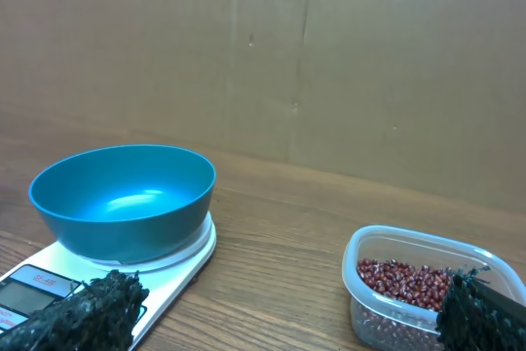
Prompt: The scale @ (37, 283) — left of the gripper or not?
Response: yes

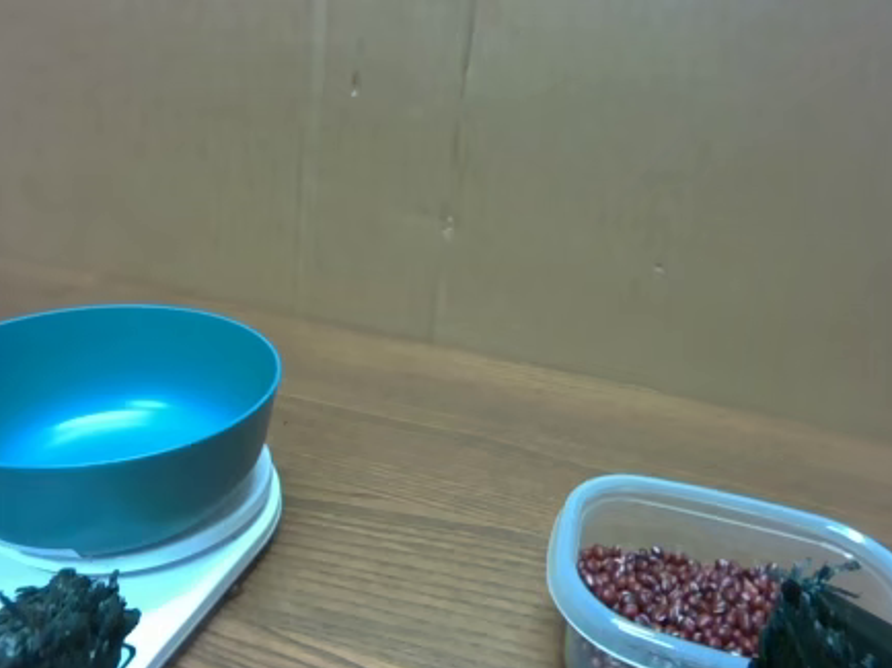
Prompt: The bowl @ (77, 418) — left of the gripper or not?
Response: yes

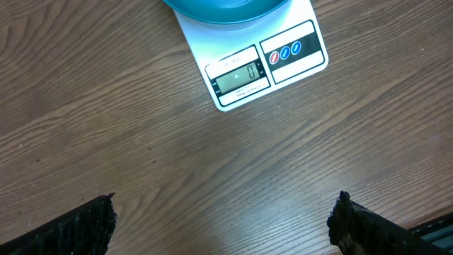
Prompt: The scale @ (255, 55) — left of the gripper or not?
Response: no

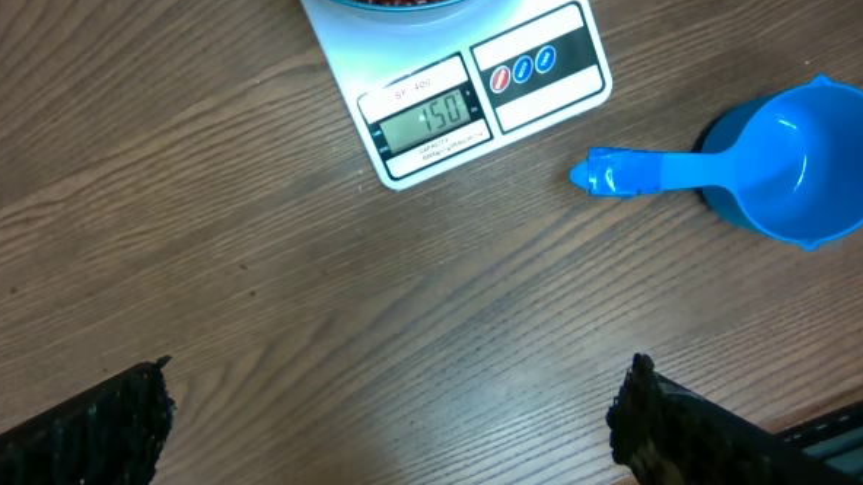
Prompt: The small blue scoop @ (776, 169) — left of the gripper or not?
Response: no

